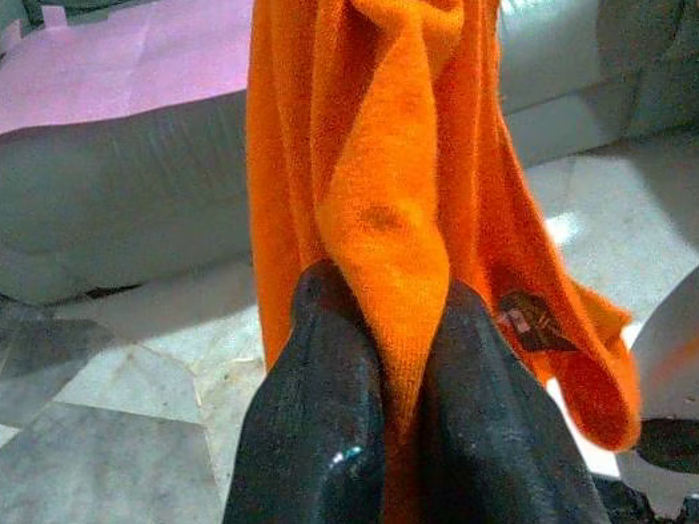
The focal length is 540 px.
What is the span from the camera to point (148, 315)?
3.373 ft

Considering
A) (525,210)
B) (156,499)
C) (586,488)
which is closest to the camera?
(586,488)

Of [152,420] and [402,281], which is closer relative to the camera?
[402,281]

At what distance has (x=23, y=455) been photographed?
0.916m

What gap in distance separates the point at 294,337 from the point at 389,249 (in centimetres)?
1.6

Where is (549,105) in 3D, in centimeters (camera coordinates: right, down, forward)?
(34.2, -26.9, 91.9)

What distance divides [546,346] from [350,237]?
0.232 feet

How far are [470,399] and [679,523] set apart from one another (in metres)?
0.724

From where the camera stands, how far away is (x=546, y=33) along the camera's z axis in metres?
0.781

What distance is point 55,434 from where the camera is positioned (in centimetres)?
92.5

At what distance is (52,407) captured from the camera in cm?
95.7

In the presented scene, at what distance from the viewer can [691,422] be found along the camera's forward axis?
0.380 metres

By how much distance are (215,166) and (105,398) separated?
466mm

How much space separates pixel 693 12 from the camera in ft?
2.660

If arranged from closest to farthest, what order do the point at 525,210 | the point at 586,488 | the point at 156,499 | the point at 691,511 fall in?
the point at 586,488
the point at 525,210
the point at 691,511
the point at 156,499

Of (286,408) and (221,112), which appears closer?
(286,408)

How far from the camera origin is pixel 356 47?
0.278ft

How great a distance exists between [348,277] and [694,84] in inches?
43.90

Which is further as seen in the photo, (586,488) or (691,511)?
(691,511)

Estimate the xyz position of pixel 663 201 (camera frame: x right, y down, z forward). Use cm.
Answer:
(56.4, -10.9, 96.6)

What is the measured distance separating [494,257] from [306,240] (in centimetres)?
4.4

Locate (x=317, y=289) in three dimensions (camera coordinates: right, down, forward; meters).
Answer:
(-0.004, 0.004, 0.073)

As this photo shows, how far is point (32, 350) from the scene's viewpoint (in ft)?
3.434
